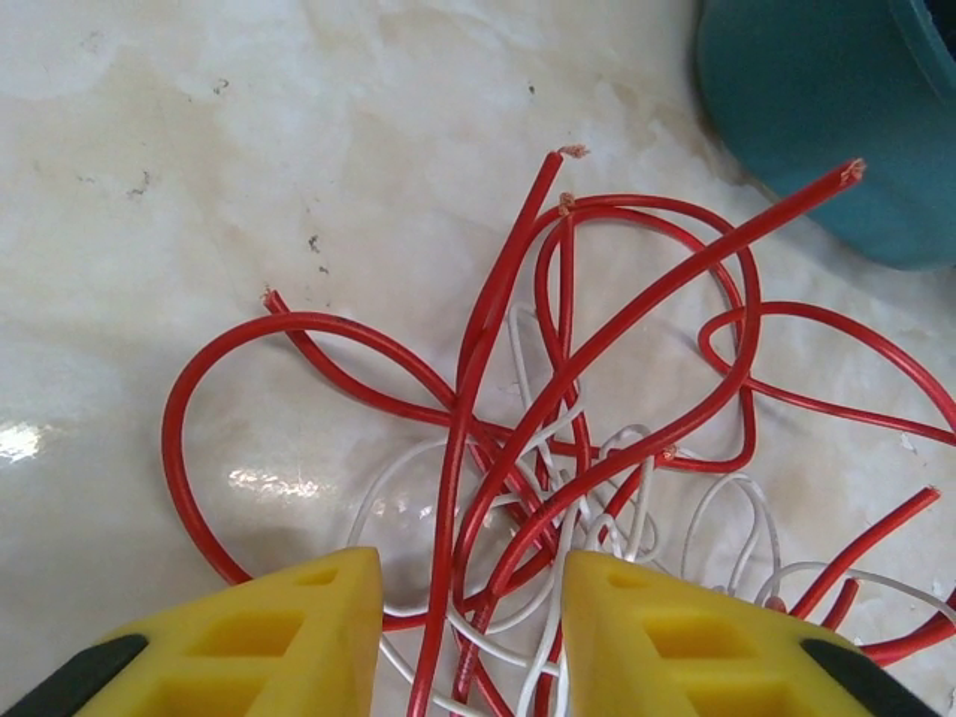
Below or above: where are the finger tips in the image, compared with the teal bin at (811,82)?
below
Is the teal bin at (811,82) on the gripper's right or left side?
right
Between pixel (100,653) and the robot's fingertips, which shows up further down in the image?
pixel (100,653)
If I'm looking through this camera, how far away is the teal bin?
about 6.2 inches
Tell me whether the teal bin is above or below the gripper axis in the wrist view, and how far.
2.8 inches up
